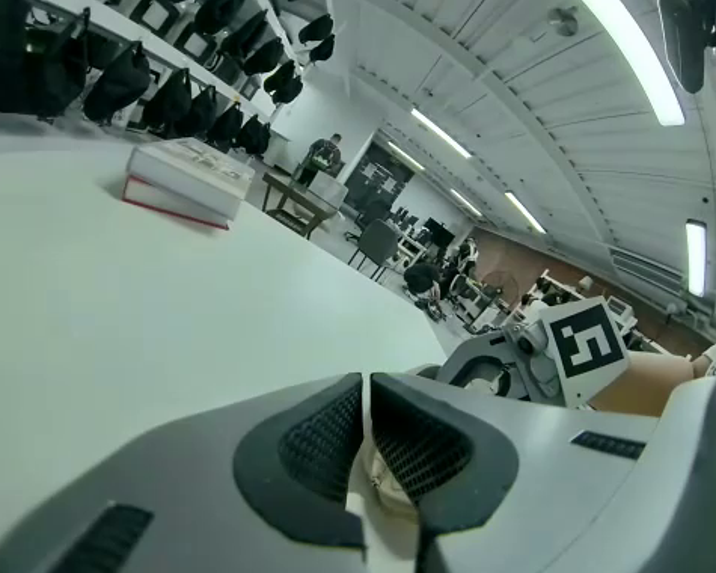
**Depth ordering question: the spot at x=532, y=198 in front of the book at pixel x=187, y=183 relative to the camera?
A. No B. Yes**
A

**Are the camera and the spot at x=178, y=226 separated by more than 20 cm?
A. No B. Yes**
B

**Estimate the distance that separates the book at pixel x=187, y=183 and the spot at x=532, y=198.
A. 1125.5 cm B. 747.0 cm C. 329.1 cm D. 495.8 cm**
D

